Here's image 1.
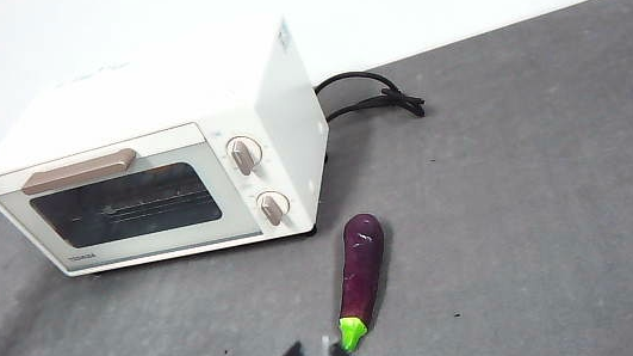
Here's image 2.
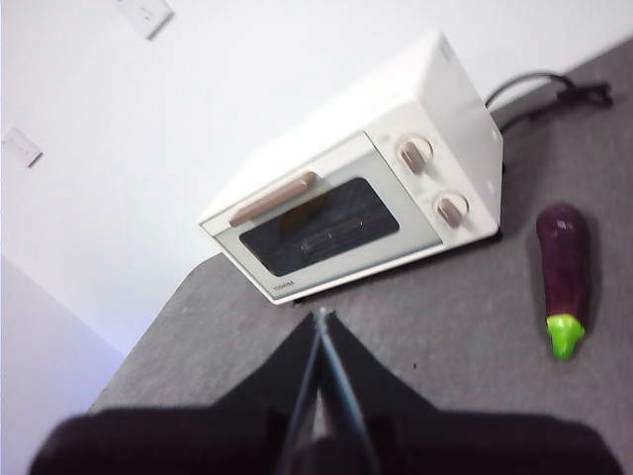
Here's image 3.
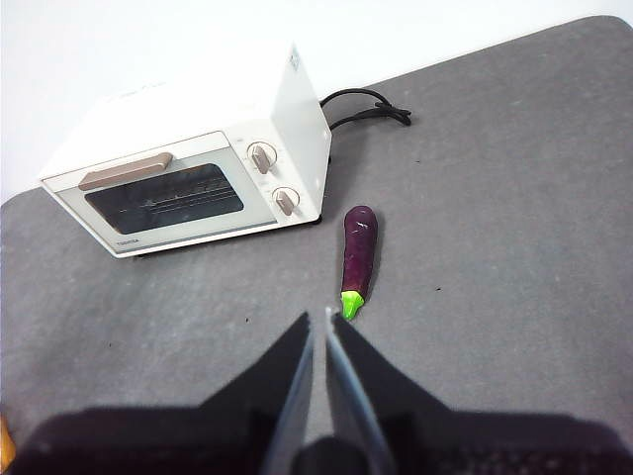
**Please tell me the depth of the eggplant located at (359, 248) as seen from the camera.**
About 21.7 inches.

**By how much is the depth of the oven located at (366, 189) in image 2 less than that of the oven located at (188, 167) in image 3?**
3.2 inches.

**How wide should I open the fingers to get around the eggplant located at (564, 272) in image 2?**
About 1.6 inches.

